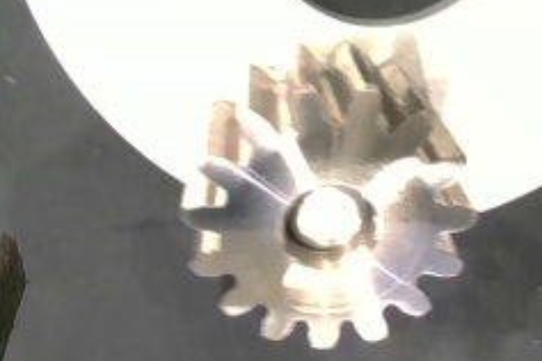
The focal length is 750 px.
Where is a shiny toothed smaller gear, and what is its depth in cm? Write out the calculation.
Location: (328, 211)
Edge pixels: (221, 276), (437, 123)
Apparent size = √((437 - 221)² + (276 - 123)²) = 265 px
Physical size ≈ 4.4 cm
Depth = focal length · physical size / apparent size = 750 · 4.4 / 265 = 12.5 cm
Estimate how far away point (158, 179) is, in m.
0.16
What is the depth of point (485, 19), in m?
0.14
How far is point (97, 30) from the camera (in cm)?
14.0
